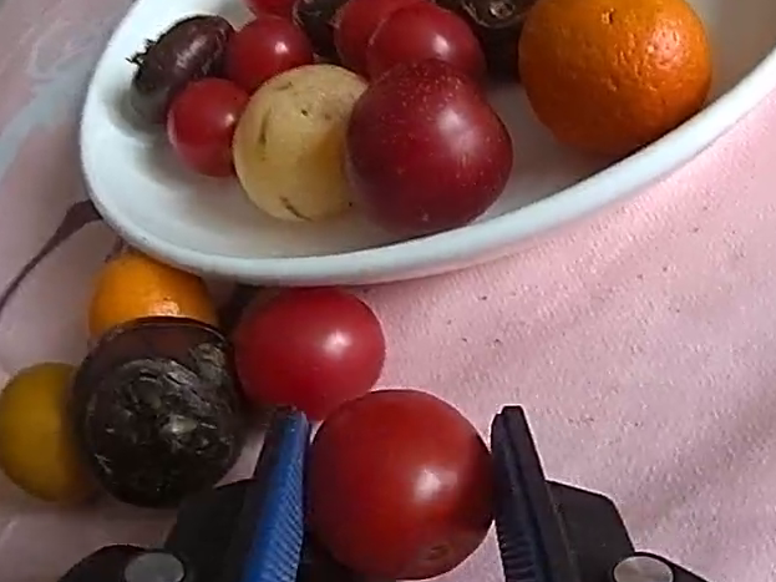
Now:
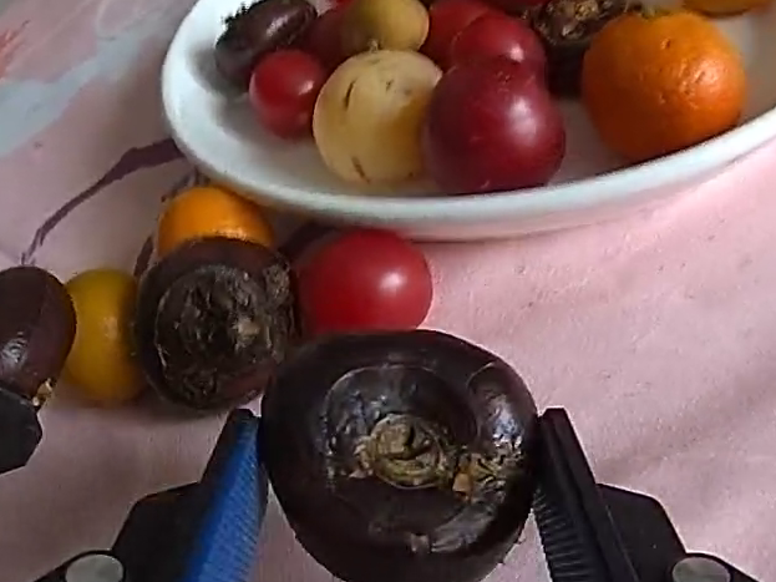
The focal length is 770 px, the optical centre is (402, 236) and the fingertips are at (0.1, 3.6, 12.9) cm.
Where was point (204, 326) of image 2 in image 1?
[138, 428]
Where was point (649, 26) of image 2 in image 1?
out of view
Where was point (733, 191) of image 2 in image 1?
[714, 168]
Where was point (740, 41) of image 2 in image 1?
out of view
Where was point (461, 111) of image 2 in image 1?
[384, 136]
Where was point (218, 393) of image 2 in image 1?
[170, 489]
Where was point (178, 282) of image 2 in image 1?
[103, 383]
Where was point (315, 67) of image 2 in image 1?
[234, 96]
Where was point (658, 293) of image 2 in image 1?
[639, 309]
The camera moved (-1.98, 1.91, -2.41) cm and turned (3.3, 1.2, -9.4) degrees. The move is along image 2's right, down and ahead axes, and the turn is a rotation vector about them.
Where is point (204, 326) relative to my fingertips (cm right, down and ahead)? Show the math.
In image 1: (138, 428)
Lens distortion: too large to triangulate
Depth by eye ≈ 17.1 cm
Right of the camera = (x - centre x) × depth / focal length = (204 - 402) × 17.1 / 770 = -4.4 cm
Down from the camera = (y - centre y) × depth / focal length = (326 - 236) × 17.1 / 770 = 2.0 cm
Offset = (right, down, depth) - fingertips = (-4.4, 2.0, 17.1) - (0.1, 3.6, 12.9) = (-4.5, -1.6, 4.2) cm
Between the fingers? no
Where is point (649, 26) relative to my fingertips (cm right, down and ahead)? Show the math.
In image 1: out of view, so can't triangulate
Depth by eye ≈ 18.8 cm
Right of the camera ≈ 6.4 cm
Down from the camera ≈ -5.5 cm
Offset = (right, down, depth) - fingertips = (6.4, -5.5, 18.8) - (0.1, 3.6, 12.9) = (6.3, -9.1, 5.9) cm
Between the fingers? no
